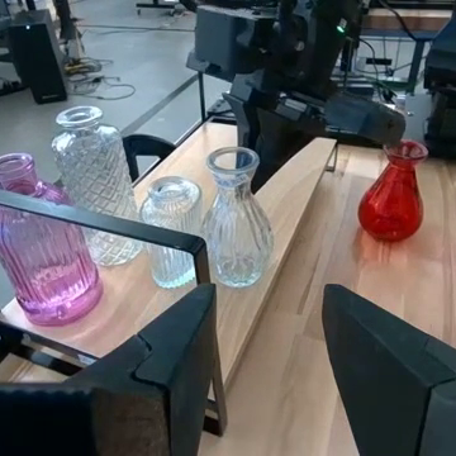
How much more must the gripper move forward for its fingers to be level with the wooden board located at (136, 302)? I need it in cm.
Estimated 20.0 cm.
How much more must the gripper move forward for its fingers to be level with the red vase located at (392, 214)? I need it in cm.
Estimated 31.9 cm.
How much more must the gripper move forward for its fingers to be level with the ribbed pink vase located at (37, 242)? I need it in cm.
Estimated 16.9 cm.
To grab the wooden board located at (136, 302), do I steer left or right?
My answer: left.
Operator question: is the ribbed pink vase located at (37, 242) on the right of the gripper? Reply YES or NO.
NO
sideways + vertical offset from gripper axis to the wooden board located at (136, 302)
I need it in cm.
The gripper should go 9.5 cm to the left and 11.4 cm down.
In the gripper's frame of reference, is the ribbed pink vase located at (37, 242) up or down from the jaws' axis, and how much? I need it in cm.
Go 5.0 cm down.
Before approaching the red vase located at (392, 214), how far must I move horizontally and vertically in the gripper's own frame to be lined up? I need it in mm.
To line the gripper up with the red vase located at (392, 214) in its own frame, it should move 152 mm to the right and 76 mm down.
